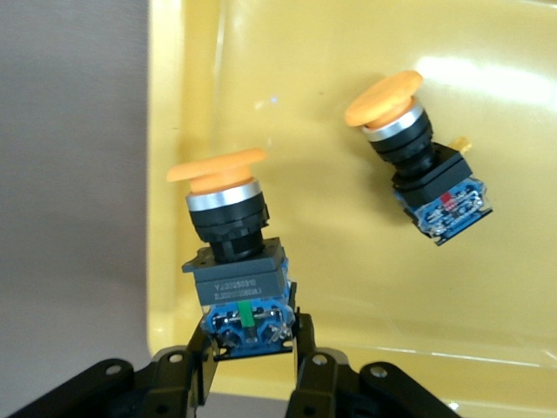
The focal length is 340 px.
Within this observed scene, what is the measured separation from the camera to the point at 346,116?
0.163 metres

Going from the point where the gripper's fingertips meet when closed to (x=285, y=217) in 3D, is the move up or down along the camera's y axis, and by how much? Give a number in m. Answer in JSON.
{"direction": "up", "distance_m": 0.056}

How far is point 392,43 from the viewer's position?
169 mm

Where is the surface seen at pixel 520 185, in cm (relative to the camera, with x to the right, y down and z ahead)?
(14.0, -1.5, 19.5)

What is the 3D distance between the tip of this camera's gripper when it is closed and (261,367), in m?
0.067

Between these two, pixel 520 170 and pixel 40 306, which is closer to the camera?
pixel 520 170

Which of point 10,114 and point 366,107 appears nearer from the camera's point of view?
point 366,107

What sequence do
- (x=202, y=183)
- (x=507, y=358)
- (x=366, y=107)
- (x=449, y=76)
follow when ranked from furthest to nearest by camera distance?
(x=507, y=358) → (x=449, y=76) → (x=366, y=107) → (x=202, y=183)

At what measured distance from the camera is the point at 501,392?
22.7 centimetres

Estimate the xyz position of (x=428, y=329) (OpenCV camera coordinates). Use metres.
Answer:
(0.101, 0.082, 0.230)

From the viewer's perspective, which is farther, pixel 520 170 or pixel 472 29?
pixel 520 170

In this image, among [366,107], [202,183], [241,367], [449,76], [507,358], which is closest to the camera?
[202,183]

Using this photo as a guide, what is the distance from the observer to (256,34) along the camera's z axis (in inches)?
6.56

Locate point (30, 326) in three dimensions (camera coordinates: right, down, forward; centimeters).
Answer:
(-16.8, 7.8, 22.4)

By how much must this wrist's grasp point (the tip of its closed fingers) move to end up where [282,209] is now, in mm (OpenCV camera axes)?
(12, -60, 34)

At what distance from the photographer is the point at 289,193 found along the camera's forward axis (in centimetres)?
19.5

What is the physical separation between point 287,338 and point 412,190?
95 millimetres

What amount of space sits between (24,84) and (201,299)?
14.9cm

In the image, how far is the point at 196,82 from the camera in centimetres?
16.2

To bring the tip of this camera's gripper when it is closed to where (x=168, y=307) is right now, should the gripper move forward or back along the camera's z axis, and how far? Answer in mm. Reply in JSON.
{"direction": "forward", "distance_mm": 25}

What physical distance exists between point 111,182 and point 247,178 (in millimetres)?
104

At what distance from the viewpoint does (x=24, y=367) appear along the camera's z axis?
0.236 meters

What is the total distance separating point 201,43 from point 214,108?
0.104 feet

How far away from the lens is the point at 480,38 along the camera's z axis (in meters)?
0.168

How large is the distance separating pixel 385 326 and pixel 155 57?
0.209m

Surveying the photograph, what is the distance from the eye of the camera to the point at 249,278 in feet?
0.405

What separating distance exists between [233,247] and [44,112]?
0.451 feet
